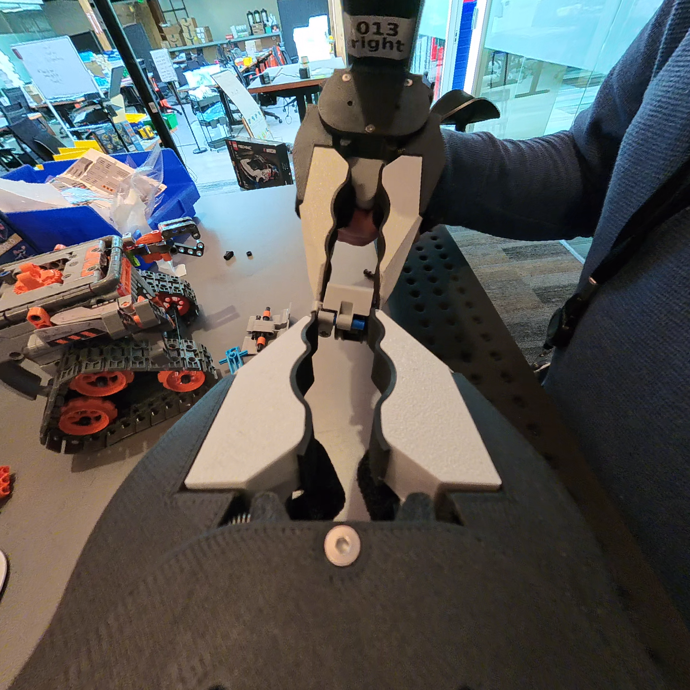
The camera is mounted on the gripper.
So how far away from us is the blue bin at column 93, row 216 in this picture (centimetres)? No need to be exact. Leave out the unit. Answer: 35
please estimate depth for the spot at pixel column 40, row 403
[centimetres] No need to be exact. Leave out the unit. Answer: 28
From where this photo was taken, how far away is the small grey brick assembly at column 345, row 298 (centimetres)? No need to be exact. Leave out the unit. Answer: 15
